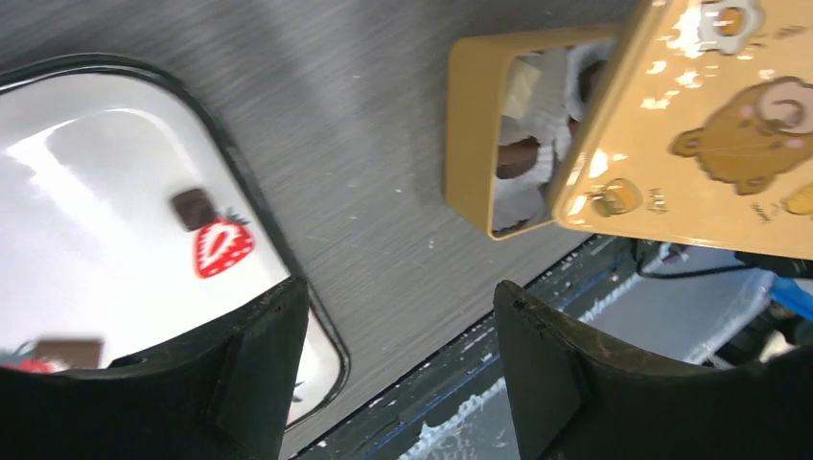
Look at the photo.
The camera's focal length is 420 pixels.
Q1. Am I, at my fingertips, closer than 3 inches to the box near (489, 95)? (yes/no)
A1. no

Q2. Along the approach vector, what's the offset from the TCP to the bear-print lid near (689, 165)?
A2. approx. 1.8 inches

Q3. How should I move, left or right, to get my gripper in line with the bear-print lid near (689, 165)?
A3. right

